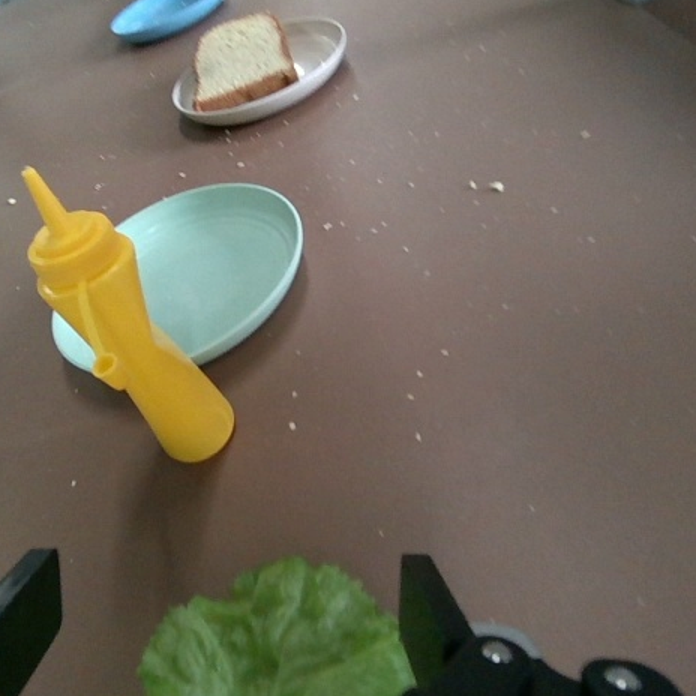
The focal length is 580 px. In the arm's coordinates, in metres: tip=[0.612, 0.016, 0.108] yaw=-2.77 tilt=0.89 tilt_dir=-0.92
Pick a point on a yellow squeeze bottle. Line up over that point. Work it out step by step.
Yellow squeeze bottle: pixel (84, 261)
Going straight down, the gripper lands at: (331, 657)
Error right in the picture ≈ -0.055 m
Error up in the picture ≈ 0.119 m
Picture right, in the arm's axes = (cos(yaw), sin(yaw)) = (cos(-2.77), sin(-2.77)) = (-0.932, -0.363)
Picture up, in the arm's axes = (-sin(yaw), cos(yaw)) = (0.363, -0.932)
Move = error right * picture right + error up * picture up = -0.055 * (-0.932, -0.363) + 0.119 * (0.363, -0.932) = (0.094, -0.091) m
Goal = tip + move = (0.612, 0.016) + (0.094, -0.091) = (0.706, -0.075) m
Length of the move = sqrt(0.094^2 + (-0.091)^2) = 0.131 m
Lined up before moving (within 0.02 m)? 0.131 >= 0.02, so no
